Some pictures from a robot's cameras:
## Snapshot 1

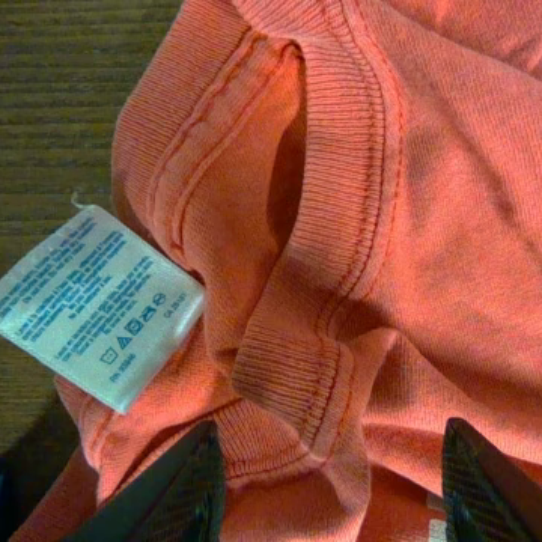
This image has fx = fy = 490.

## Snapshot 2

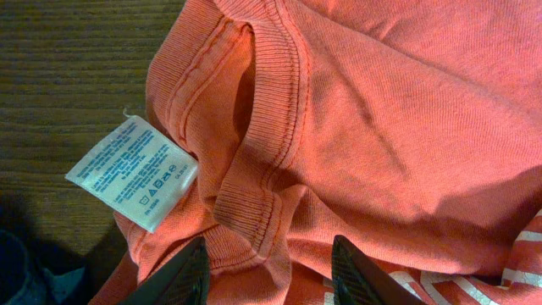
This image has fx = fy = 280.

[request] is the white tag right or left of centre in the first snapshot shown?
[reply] left
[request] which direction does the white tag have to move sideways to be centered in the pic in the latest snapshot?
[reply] right
